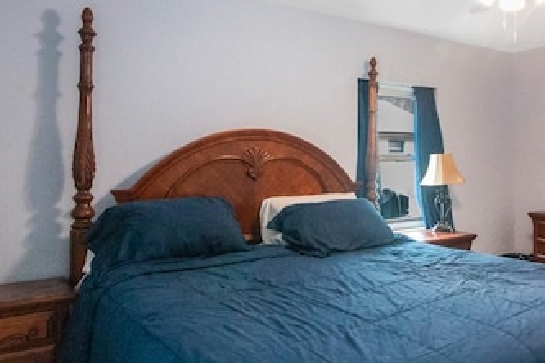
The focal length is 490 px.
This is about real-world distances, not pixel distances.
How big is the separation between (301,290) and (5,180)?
1.67m

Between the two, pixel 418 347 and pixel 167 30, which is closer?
pixel 418 347

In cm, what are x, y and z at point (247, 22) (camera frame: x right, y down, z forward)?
(-15, -108, 333)

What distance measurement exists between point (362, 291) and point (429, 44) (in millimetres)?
2887

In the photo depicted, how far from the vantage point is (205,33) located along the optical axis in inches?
126

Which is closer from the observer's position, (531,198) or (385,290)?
(385,290)

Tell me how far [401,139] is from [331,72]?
3.33ft

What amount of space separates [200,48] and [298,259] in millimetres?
1502

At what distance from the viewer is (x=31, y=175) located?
2794 millimetres

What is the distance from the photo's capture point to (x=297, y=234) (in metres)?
2.85

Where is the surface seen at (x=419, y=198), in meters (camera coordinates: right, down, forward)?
(1.31, 0.15, 4.20)

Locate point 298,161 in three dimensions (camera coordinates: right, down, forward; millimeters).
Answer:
(199, -146, 3417)

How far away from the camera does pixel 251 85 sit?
335 cm

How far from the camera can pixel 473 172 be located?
4413 mm

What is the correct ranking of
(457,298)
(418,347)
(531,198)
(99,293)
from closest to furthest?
(418,347), (457,298), (99,293), (531,198)

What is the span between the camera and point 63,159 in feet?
9.33

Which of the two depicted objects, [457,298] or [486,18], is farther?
[486,18]

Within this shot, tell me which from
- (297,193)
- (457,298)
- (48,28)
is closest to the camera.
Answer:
(457,298)

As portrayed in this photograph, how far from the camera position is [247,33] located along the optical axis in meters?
3.33

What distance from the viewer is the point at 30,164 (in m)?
2.79

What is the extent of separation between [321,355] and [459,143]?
3.48 m

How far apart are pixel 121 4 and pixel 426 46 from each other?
248 cm

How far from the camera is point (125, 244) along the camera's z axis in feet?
8.23
